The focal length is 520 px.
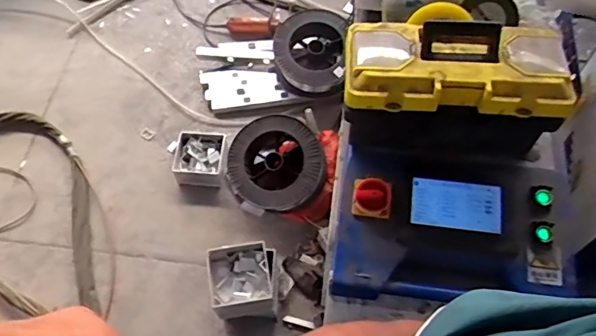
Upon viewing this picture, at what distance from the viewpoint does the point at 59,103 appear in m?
1.90

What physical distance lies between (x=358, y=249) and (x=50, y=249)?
1.14 metres

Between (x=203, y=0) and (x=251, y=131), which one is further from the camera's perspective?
(x=203, y=0)

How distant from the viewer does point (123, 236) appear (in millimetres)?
1636

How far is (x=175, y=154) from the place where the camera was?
175.1cm

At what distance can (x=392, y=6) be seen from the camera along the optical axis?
1.14 m

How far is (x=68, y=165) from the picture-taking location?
1.77 meters

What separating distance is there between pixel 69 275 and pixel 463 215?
3.930 feet

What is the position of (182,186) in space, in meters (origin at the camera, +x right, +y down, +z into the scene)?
(-0.385, 0.060, 1.717)

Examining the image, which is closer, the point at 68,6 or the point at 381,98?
the point at 381,98

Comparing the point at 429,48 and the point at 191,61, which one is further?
the point at 191,61

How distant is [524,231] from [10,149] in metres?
1.68

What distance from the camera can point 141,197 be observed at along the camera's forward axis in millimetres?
1668

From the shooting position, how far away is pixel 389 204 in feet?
2.95

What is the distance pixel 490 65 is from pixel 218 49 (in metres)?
1.38

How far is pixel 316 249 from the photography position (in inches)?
63.60

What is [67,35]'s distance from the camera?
207.9cm

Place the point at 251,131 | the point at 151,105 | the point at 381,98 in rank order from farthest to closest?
the point at 151,105, the point at 251,131, the point at 381,98

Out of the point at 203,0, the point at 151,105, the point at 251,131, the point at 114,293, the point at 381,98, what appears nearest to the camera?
the point at 381,98

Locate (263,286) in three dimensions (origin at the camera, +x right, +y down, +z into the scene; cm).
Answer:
(-9.3, 31.4, 137.2)

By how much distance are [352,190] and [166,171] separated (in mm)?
920

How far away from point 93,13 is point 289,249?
1300mm

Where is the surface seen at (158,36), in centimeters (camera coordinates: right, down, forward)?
(-54.4, -51.2, 201.8)
